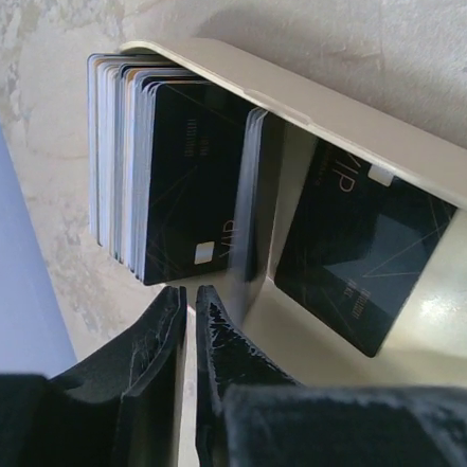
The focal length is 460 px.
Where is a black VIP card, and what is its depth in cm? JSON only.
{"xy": [369, 226], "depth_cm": 17.0}
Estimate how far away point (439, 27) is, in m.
0.135
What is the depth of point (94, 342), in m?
0.405
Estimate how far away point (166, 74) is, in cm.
15.7
